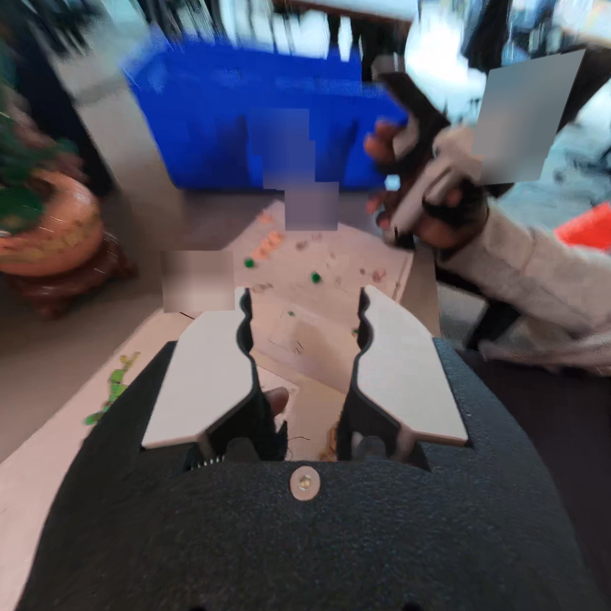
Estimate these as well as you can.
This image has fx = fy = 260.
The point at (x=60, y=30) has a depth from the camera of 167.6 cm.
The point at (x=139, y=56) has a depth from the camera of 24.3 cm.
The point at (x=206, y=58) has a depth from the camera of 34.8 cm.
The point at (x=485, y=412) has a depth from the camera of 6.6 cm.
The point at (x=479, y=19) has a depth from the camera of 216.9 cm.
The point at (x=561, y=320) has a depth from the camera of 29.2 cm.
